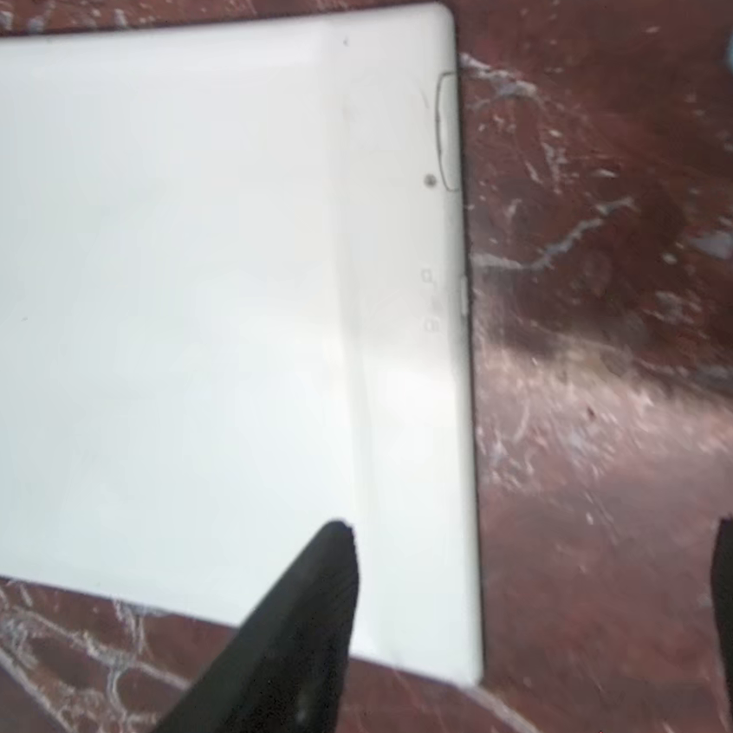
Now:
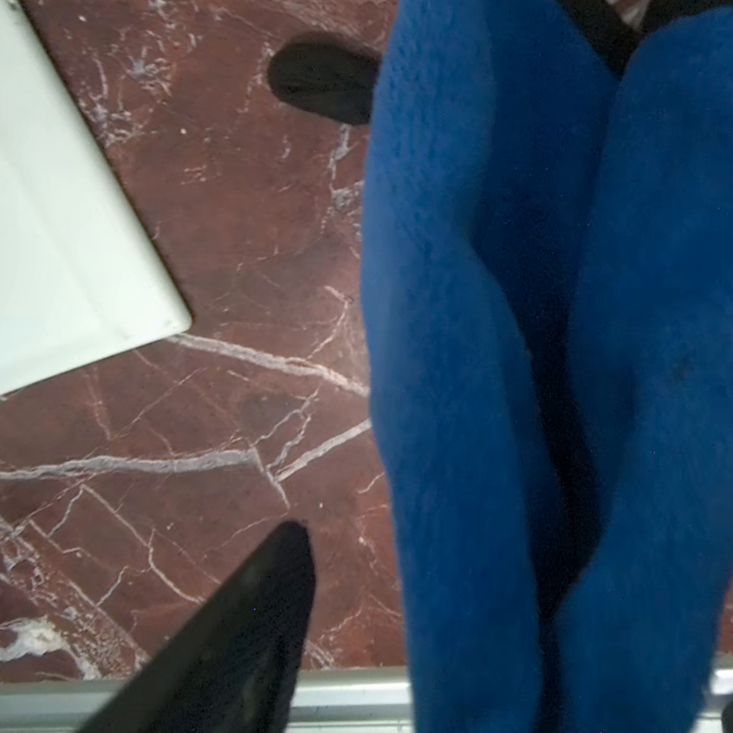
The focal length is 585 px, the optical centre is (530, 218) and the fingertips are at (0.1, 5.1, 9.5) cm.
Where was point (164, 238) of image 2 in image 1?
[496, 587]
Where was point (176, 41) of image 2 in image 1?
[640, 441]
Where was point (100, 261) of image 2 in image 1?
[407, 579]
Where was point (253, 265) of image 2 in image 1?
[589, 666]
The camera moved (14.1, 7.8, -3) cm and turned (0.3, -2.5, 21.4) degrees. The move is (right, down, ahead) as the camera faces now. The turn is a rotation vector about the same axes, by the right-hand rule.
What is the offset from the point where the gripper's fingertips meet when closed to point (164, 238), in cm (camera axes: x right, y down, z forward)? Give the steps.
Same point in image 1: (496, 587)
Lens distortion: small
Without the rotation = (496, 587) rotated by (-0.3, 2.5, -21.4) degrees = (659, 575)
Shift in x = 659 - 164 = 495 px
Pixels from centre = 659 - 530 = 129 px
Depth = (focal length · move right - pixels from centre · move ahead) / shift = (585 · 14.1 - 129 · (-3)) / 495 = (8248.5 - (-387)) / 495 = 8635.5 / 495 = 17.4 cm
Right of the camera = (x - centre x) · depth / focal length = (164 - 530) · 17.4 / 585 = -10.9 cm
Down from the camera = (y - centre y) · depth / focal length = (238 - 218) · 17.4 / 585 = 0.6 cm
Offset = (right, down, depth) - fingertips = (-10.9, 0.6, 17.4) - (0.1, 5.1, 9.5) = (-11.0, -4.5, 7.9) cm
Between the fingers? no
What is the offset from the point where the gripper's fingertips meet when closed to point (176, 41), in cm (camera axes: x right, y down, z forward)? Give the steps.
Same point in image 1: (640, 441)
Lens distortion: small
Without the rotation = (640, 441) rotated by (-0.3, 2.5, -21.4) degrees = (742, 386)
Shift in x = 742 - 176 = 566 px
Pixels from centre = 742 - 530 = 212 px
Depth = (focal length · move right - pixels from centre · move ahead) / shift = (585 · 14.1 - 212 · (-3)) / 566 = (8248.5 - (-636)) / 566 = 8884.5 / 566 = 15.7 cm
Right of the camera ≈ -9.5 cm
Down from the camera ≈ -4.4 cm
Offset = (right, down, depth) - fingertips = (-9.5, -4.4, 15.7) - (0.1, 5.1, 9.5) = (-9.6, -9.5, 6.2) cm
Between the fingers? no
